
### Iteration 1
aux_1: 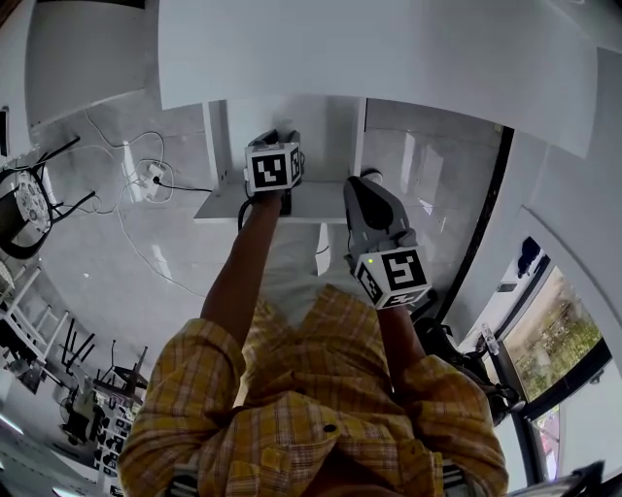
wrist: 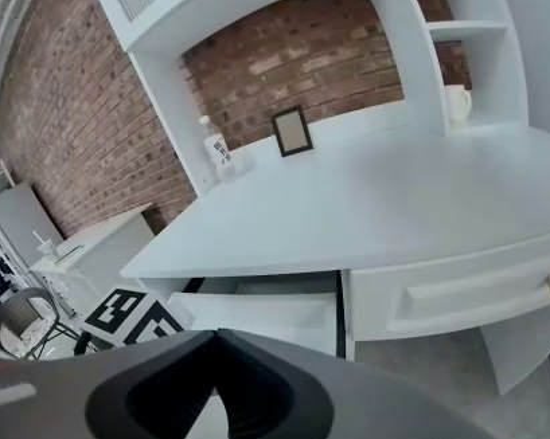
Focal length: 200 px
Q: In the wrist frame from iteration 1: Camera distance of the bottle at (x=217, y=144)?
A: 57.1 centimeters.

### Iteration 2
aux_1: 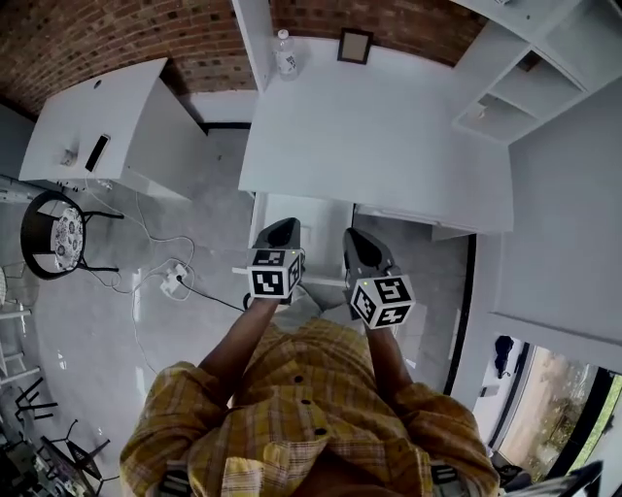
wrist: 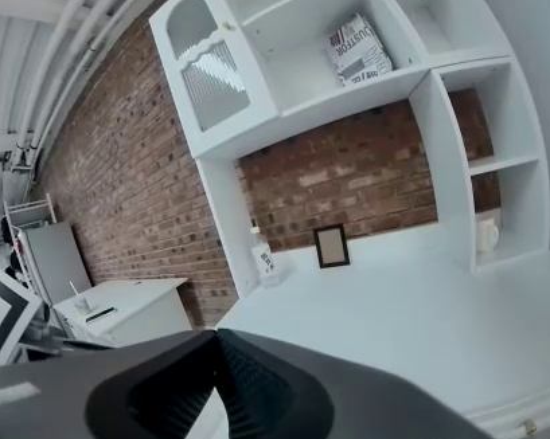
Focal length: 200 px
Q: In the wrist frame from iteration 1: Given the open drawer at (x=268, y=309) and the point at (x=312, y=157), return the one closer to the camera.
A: The open drawer at (x=268, y=309).
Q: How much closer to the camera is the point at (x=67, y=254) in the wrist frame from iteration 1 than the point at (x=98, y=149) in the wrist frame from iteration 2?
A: 49.7 centimeters.
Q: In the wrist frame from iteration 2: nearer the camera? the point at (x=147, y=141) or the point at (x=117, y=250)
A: The point at (x=147, y=141).
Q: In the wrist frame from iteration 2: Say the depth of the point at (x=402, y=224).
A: 73.8 centimeters.
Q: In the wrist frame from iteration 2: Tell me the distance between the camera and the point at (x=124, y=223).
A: 118.2 centimeters.
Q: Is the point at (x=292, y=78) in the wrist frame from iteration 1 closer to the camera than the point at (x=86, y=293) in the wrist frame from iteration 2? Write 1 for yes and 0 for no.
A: 1
